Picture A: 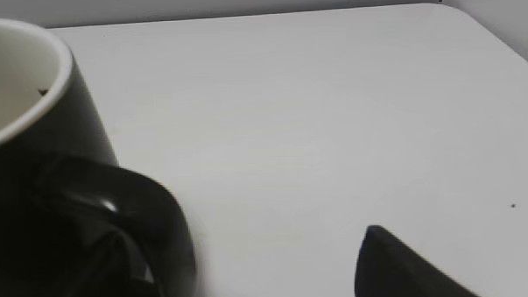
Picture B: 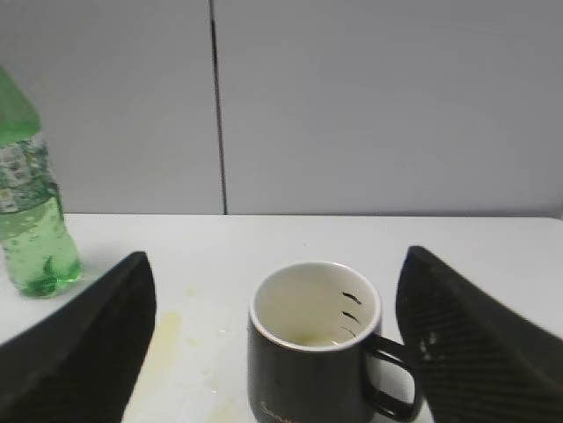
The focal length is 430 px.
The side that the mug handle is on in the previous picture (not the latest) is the left.
